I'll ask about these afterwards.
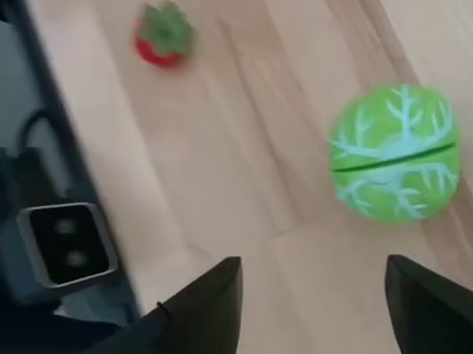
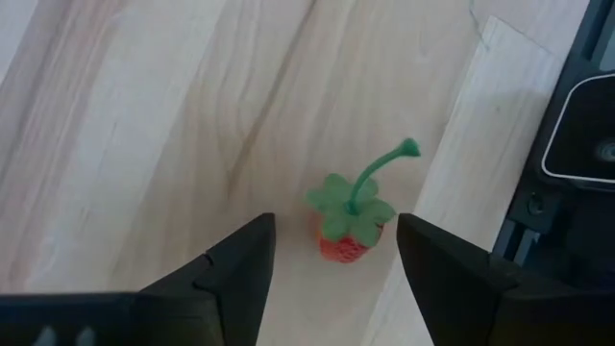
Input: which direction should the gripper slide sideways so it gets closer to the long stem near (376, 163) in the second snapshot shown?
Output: right
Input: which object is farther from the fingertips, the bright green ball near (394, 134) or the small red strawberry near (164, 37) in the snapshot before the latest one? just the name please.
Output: small red strawberry
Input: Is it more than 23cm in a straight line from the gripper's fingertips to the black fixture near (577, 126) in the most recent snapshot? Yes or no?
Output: No
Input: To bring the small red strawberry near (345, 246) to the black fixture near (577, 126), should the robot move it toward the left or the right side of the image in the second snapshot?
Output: right
